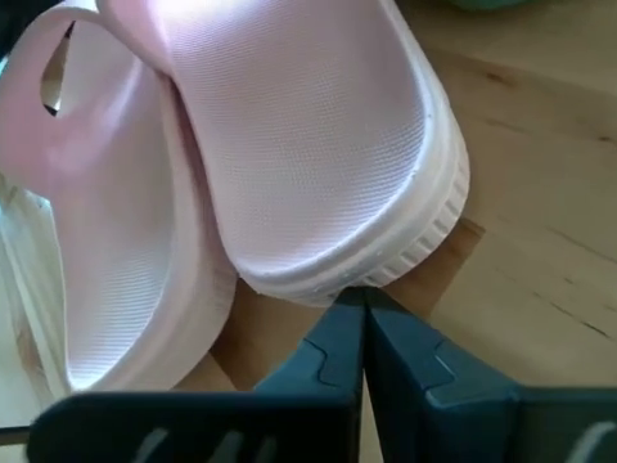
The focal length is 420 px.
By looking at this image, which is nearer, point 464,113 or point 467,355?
point 467,355

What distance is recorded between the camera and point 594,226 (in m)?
0.094

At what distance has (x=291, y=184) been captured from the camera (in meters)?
0.122

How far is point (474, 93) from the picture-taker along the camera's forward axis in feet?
0.402

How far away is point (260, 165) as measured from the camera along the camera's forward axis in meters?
0.132

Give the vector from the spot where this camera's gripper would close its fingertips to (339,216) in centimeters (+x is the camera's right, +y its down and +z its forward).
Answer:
(-0.7, -2.3, 0.0)

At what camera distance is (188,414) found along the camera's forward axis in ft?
0.116

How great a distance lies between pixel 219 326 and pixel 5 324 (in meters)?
0.207

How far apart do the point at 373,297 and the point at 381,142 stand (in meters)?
0.040

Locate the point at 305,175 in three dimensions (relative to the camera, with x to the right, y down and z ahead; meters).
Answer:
(-0.001, -0.016, 0.120)

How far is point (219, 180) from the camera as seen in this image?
0.141 m

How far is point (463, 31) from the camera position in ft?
0.430

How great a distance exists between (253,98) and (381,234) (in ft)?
0.234

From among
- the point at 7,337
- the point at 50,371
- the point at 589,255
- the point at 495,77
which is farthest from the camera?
the point at 7,337

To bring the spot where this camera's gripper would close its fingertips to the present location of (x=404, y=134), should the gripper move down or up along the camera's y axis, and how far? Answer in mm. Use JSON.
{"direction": "up", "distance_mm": 43}

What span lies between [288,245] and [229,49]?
0.084 meters

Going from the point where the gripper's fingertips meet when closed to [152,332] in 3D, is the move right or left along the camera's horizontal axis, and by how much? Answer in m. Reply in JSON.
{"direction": "left", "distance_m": 0.067}

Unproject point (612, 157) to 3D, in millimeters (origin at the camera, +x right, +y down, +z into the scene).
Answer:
(73, -18, 96)

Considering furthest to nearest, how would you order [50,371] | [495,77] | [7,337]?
1. [7,337]
2. [50,371]
3. [495,77]

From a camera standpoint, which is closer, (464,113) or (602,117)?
(602,117)

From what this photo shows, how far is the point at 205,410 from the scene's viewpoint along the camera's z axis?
0.035 metres

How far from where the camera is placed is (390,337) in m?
0.076

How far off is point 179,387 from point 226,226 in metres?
0.073

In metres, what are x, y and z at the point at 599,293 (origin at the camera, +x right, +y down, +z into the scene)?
(0.065, 0.014, 0.090)

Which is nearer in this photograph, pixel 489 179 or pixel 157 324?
pixel 489 179

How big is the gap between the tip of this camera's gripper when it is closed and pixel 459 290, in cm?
2.5
